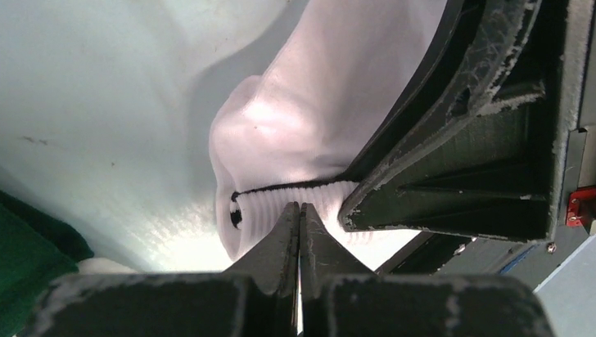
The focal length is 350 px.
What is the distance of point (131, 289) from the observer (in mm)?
33

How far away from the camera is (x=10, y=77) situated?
4.49 inches

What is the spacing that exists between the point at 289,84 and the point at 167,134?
53 mm

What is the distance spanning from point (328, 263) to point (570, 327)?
0.474 m

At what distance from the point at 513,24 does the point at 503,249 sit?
0.245 metres

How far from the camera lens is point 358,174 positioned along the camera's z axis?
0.165m

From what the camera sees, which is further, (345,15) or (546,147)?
(345,15)

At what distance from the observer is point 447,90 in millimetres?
111

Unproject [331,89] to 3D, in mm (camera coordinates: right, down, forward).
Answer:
(15, -35, 156)

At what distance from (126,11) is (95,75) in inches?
0.98

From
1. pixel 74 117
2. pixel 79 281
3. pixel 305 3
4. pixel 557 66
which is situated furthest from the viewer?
pixel 305 3

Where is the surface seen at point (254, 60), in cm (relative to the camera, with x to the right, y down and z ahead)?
(-1.8, -4.4, 14.5)

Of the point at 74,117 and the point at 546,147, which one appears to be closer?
the point at 546,147

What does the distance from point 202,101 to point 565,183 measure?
0.131m

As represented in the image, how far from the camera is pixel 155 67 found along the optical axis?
0.131 metres

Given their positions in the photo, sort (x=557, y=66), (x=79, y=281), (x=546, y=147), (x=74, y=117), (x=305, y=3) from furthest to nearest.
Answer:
(x=305, y=3) → (x=74, y=117) → (x=546, y=147) → (x=557, y=66) → (x=79, y=281)

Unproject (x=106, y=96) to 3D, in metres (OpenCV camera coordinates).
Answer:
(-0.069, -0.026, 0.127)

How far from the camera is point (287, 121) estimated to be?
0.147m

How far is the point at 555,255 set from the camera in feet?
1.024

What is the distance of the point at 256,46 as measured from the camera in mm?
144

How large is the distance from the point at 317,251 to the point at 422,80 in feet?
0.271

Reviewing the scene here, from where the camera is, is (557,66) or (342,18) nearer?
(557,66)

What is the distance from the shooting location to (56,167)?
12.9 cm
